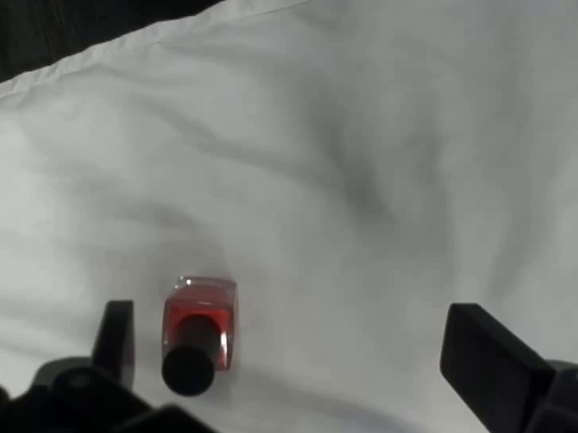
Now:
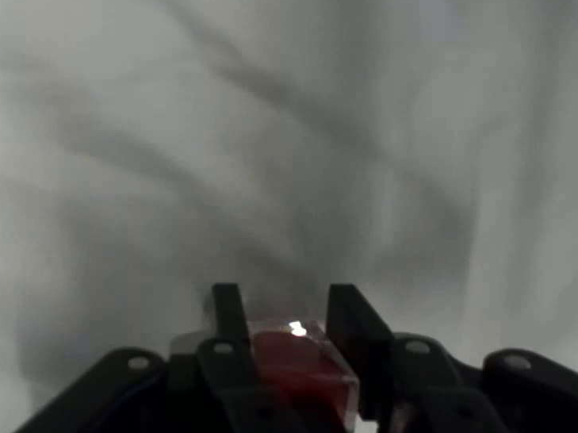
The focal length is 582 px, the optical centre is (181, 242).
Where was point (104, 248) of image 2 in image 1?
[147, 277]
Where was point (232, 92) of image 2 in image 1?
[212, 159]
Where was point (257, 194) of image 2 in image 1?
[243, 223]
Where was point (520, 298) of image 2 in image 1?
[457, 266]
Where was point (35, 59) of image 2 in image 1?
[83, 163]
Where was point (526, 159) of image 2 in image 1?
[433, 164]
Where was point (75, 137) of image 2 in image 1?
[116, 207]
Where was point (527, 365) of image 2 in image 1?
on the gripper
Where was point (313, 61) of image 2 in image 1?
[262, 128]
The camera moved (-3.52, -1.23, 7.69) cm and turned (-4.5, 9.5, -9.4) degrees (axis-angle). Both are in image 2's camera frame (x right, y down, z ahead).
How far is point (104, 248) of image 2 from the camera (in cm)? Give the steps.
Same point in image 1: (147, 277)
Lens distortion: small
With the camera's turn undone = (147, 277) rotated by (4.5, -9.5, 9.4) degrees = (47, 217)
Shift in x = 47 - 104 = -57 px
Pixels from centre = 47 - 181 = -134 px
Depth = (focal length × move right - pixels from centre × move ahead) / shift = (582 × (-3.52) - (-134) × 7.69) / (-57) = (-2048.64 - (-1030.46)) / (-57) = -1018.18 / (-57) = 17.9 cm
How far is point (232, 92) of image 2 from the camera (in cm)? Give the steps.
Same point in image 1: (212, 159)
Lens distortion: small
With the camera's turn undone = (212, 159) rotated by (4.5, -9.5, 9.4) degrees = (133, 110)
Shift in x = 133 - 232 = -99 px
Pixels from centre = 133 - 181 = -48 px
Depth = (focal length × move right - pixels from centre × move ahead) / shift = (582 × (-3.52) - (-48) × 7.69) / (-99) = (-2048.64 - (-369.12)) / (-99) = -1679.52 / (-99) = 17.0 cm
